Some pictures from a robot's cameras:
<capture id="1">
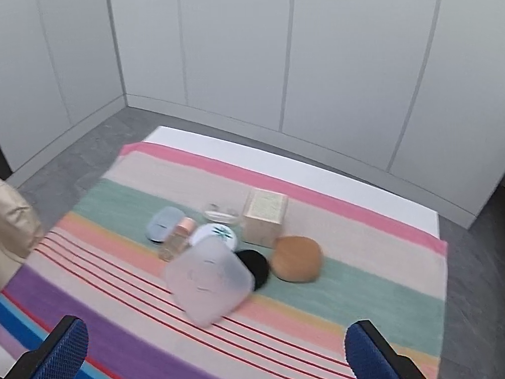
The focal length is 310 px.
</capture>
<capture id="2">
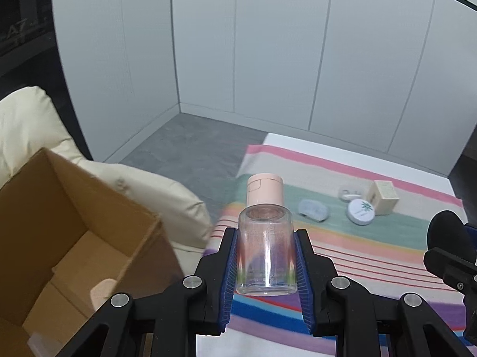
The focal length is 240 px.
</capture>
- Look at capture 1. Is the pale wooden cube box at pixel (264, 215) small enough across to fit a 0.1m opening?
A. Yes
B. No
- A
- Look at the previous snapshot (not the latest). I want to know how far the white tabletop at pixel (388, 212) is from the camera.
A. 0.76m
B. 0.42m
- B
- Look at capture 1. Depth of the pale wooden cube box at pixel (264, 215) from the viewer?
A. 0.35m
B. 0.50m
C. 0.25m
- A
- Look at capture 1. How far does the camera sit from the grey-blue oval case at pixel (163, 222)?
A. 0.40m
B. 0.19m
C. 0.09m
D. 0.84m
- A
